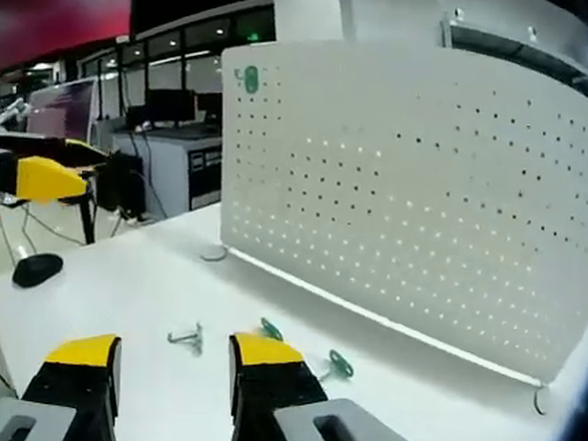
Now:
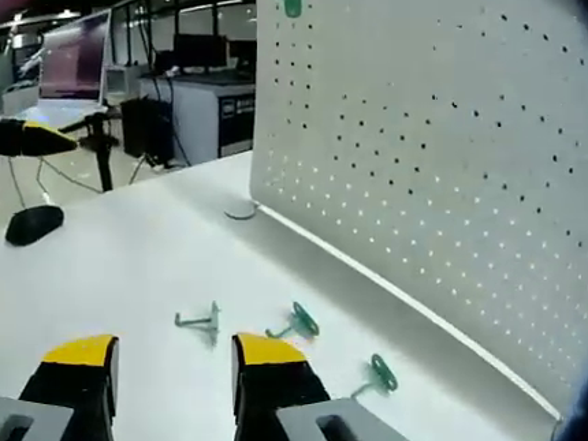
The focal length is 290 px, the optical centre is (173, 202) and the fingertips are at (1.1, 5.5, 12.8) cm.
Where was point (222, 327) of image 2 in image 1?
[206, 342]
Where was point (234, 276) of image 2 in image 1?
[210, 304]
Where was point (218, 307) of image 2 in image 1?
[201, 326]
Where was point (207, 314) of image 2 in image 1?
[193, 331]
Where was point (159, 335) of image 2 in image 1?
[153, 351]
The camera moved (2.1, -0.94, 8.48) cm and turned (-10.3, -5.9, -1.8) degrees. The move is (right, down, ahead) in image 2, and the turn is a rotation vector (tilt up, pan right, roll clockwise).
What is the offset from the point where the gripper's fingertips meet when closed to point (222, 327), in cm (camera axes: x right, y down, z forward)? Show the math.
In image 1: (206, 342)
Lens distortion: too large to triangulate
Depth by eye ≈ 26.3 cm
Right of the camera ≈ 4.8 cm
Down from the camera ≈ 12.4 cm
From the fingertips = (right, down, depth) - fingertips = (4.8, 12.4, 26.3) - (1.1, 5.5, 12.8) = (3.7, 6.9, 13.5) cm
Would closing now pinch that exact spot? no
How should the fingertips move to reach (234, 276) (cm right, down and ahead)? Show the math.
In image 1: (210, 304)
Lens distortion: too large to triangulate
Depth by eye ≈ 32.6 cm
Right of the camera ≈ 7.1 cm
Down from the camera ≈ 8.7 cm
From the fingertips = (right, down, depth) - fingertips = (7.1, 8.7, 32.6) - (1.1, 5.5, 12.8) = (6.0, 3.2, 19.8) cm
Would closing now pinch that exact spot? no
